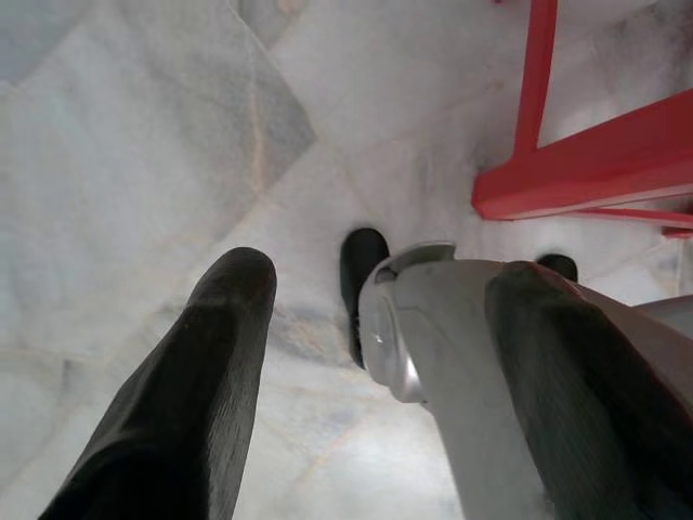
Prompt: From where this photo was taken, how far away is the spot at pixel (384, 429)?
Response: Around 0.647 metres.

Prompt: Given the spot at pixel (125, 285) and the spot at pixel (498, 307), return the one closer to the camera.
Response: The spot at pixel (498, 307).

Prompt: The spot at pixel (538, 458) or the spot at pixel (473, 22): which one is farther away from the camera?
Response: The spot at pixel (473, 22).

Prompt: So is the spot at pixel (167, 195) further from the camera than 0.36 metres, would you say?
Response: Yes.

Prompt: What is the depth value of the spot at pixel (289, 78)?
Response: Around 0.599 metres.

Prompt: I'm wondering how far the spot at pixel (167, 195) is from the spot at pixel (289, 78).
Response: Around 0.231 metres.

